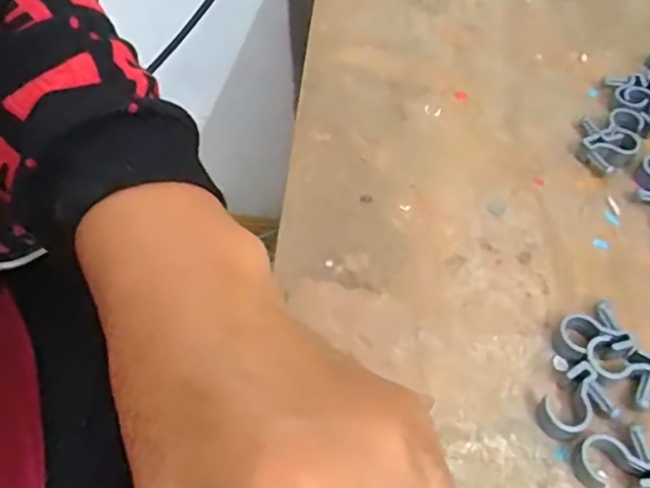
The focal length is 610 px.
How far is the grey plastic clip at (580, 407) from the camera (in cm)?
20.3
